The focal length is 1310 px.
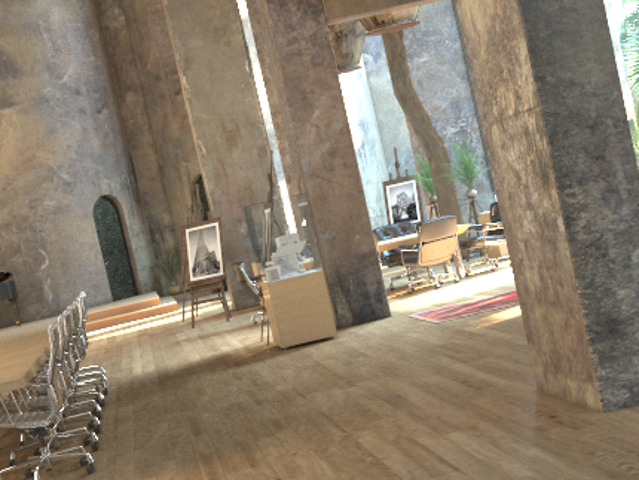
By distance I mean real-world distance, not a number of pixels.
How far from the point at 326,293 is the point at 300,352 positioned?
87 centimetres

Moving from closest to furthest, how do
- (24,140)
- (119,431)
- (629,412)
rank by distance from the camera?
(629,412) < (119,431) < (24,140)

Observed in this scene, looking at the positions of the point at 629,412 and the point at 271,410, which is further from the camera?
the point at 271,410

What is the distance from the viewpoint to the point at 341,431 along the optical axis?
803 cm

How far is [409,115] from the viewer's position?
22.3 meters

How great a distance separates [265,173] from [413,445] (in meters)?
14.5

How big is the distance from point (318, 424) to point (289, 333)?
5030 mm

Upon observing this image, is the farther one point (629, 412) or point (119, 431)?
point (119, 431)

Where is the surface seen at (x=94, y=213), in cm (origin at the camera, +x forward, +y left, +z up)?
(2800, 486, 57)

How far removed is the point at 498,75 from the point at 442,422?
2.01 meters

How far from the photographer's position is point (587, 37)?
6910 mm

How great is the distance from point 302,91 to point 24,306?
14.4m

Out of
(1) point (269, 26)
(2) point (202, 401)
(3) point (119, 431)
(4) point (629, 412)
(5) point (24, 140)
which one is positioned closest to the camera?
(4) point (629, 412)

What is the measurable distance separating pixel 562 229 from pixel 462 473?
1.49 meters

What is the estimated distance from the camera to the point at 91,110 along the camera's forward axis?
28.1 meters

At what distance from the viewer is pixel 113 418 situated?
11.1m

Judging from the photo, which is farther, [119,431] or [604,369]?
[119,431]

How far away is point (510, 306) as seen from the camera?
12.9 meters

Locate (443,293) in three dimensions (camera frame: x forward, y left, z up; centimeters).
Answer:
(1604, -150, -66)

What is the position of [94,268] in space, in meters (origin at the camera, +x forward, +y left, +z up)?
(27.61, 4.80, -0.61)

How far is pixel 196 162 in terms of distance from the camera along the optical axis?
28.4m

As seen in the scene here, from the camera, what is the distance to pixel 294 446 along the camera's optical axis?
7860 mm

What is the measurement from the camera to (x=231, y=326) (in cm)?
1834
